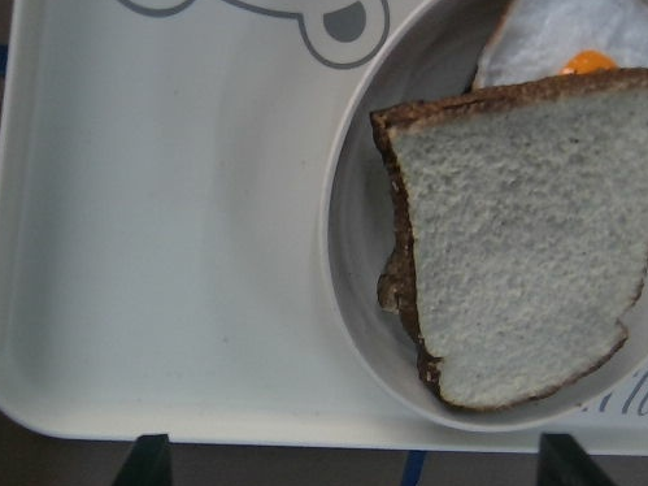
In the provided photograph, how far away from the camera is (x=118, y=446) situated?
23.9 centimetres

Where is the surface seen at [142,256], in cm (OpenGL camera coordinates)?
(-6.7, -0.5, -21.9)

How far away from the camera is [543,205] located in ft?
0.739

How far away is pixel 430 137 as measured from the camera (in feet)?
0.649

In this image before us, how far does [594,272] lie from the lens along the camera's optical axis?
24.7cm

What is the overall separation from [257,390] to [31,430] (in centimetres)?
8.8

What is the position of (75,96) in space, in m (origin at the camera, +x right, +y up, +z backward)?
(-0.082, 0.048, -0.195)

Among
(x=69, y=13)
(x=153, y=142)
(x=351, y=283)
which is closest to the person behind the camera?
(x=69, y=13)

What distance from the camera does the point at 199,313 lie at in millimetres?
233

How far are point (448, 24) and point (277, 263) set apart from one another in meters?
0.111

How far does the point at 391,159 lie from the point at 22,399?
6.12 inches

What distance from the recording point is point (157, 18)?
0.648 feet

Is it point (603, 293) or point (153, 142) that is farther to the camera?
point (603, 293)

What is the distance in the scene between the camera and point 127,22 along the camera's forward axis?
0.638ft

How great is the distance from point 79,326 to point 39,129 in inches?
2.84

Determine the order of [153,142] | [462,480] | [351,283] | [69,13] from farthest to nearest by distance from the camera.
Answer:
1. [462,480]
2. [351,283]
3. [153,142]
4. [69,13]

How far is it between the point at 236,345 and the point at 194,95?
0.326 feet

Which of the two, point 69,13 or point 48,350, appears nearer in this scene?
point 69,13

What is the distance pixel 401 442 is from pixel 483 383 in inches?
1.94

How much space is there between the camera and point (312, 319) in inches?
9.90

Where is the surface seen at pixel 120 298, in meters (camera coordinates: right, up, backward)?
(-0.075, -0.020, -0.220)

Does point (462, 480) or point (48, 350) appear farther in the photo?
point (462, 480)

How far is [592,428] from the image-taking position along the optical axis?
331 millimetres
